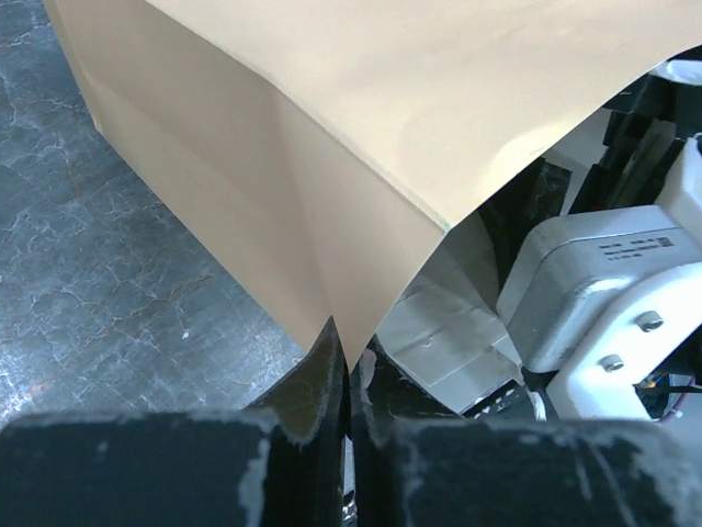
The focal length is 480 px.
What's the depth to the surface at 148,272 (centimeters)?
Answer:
30.2 cm.
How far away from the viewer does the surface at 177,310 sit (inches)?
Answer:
12.2 in.
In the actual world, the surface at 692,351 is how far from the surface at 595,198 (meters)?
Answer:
0.414 m.
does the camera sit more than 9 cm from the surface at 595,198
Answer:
Yes.
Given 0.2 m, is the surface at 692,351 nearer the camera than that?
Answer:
No.
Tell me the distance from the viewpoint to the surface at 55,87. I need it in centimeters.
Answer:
28.3 cm.
